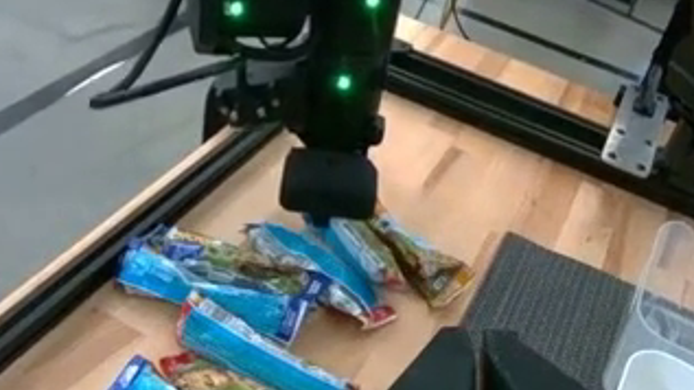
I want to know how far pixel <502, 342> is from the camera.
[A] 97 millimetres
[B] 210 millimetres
[A] 97 millimetres
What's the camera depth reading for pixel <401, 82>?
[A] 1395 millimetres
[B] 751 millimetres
[B] 751 millimetres
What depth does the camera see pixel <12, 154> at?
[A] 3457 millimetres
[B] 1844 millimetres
[B] 1844 millimetres
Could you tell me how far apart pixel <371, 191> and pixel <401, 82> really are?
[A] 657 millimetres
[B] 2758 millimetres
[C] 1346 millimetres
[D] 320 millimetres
[D] 320 millimetres
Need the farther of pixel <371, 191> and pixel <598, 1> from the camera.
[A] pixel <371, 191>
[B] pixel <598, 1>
[B] pixel <598, 1>
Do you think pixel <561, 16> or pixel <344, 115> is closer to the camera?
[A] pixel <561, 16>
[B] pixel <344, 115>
[B] pixel <344, 115>
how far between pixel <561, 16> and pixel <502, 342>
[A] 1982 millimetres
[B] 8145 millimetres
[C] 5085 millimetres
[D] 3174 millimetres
[D] 3174 millimetres
